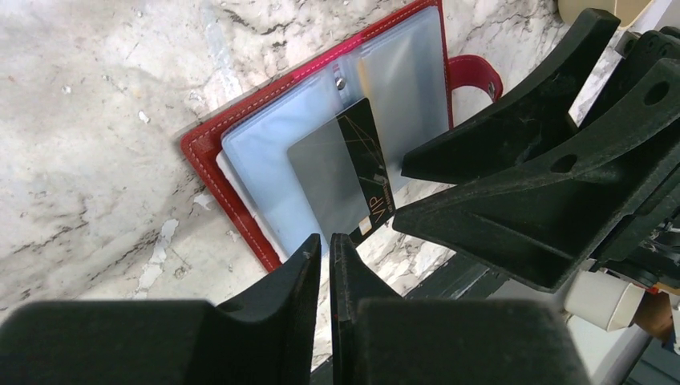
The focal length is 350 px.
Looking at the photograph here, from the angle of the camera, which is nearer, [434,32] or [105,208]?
[105,208]

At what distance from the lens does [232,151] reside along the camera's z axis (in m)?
0.146

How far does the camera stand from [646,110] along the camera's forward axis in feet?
0.361

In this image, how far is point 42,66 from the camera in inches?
4.25

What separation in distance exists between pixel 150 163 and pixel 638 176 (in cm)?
18.1

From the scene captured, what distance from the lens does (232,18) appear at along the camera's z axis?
0.445 feet

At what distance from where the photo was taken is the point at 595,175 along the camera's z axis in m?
0.127

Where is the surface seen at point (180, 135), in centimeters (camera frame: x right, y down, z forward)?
(-6.6, -2.5, 14.1)

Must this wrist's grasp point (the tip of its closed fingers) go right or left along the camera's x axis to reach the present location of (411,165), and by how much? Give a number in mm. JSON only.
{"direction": "right", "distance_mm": 49}

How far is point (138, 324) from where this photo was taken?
0.032m

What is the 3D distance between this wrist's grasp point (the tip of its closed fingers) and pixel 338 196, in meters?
0.048

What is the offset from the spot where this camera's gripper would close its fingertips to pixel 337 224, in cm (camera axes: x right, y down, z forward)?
(0.4, -0.2, 5.2)

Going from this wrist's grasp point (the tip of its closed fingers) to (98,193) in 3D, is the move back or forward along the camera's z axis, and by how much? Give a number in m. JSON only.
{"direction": "back", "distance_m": 0.018}

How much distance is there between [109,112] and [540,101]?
0.193 m

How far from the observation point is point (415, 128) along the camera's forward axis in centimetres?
21.2

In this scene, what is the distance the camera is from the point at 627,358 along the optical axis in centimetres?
201.9

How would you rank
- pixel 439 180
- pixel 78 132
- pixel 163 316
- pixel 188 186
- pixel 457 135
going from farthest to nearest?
pixel 439 180
pixel 457 135
pixel 188 186
pixel 78 132
pixel 163 316

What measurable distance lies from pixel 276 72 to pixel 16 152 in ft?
0.318

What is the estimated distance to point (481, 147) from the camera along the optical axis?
0.199 metres

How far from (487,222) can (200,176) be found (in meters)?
0.130

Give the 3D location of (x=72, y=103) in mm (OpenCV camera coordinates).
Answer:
(-91, -31, 116)

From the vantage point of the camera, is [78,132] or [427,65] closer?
[78,132]

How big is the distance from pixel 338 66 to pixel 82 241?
0.434 feet

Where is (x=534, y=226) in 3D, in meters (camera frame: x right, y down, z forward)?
(0.086, 0.013, 0.155)

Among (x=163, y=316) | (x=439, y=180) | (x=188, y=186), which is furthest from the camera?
(x=439, y=180)

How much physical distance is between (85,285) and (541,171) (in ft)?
0.621

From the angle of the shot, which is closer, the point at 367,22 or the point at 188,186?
the point at 188,186
